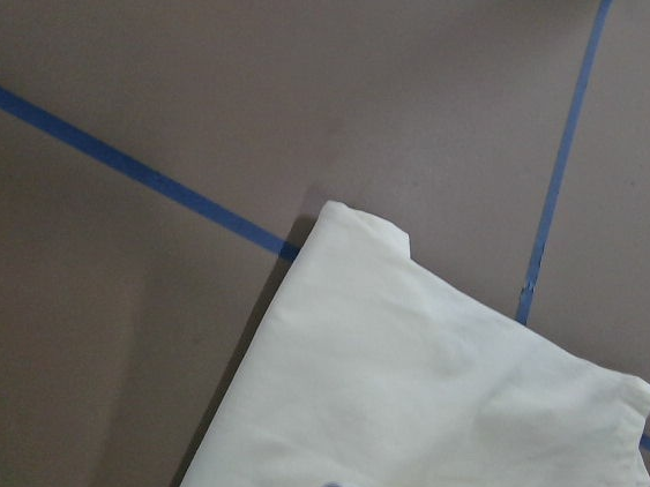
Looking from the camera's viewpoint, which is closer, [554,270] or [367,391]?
[367,391]

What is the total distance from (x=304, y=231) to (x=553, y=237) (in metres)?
0.196

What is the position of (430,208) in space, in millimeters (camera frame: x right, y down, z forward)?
(70, -24, 360)

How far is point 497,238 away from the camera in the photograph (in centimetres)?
37.8

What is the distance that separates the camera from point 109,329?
0.271 m

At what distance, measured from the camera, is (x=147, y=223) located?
0.286 meters

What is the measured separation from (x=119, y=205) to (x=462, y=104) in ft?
0.803

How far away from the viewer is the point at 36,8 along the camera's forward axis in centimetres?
27.9

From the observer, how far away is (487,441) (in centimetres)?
34.6

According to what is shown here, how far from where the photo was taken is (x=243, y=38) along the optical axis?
32.5 centimetres

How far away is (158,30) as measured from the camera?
304 mm

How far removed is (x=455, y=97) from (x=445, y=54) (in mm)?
32

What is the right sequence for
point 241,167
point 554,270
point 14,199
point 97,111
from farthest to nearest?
point 554,270, point 241,167, point 97,111, point 14,199

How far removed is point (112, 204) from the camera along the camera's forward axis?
0.280 metres

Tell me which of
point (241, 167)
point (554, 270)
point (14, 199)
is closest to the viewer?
point (14, 199)

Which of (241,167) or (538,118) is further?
(538,118)

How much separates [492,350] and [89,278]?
0.252 meters

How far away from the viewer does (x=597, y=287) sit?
1.342 ft

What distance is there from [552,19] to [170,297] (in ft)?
1.221

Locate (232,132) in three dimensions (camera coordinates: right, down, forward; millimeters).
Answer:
(-54, -65, 313)

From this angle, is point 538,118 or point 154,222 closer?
point 154,222

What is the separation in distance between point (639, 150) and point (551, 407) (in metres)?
0.234

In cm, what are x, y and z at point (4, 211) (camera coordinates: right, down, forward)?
(-15.8, -1.6, 25.9)
